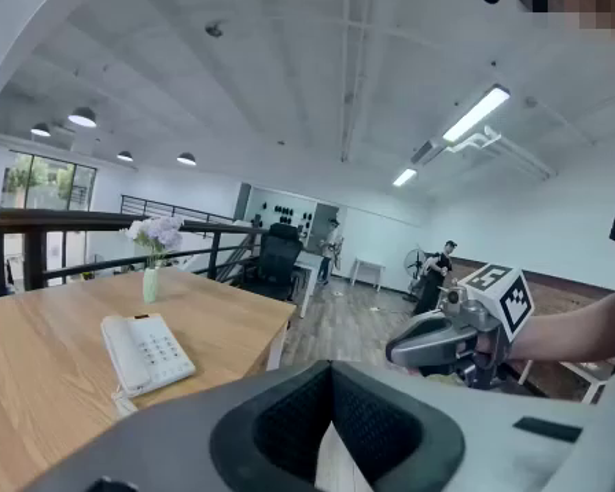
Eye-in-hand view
Q1. depth from camera for the point at x=468, y=373
[m] Digits only.
A1. 0.19

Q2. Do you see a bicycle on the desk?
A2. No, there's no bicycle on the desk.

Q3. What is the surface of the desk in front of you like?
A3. It's a light brown, wood-grained desktop.

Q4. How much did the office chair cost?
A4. I can't tell what the chair cost from a photo.

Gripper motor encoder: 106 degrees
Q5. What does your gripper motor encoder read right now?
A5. My gripper motor encoder reads 106 degrees.

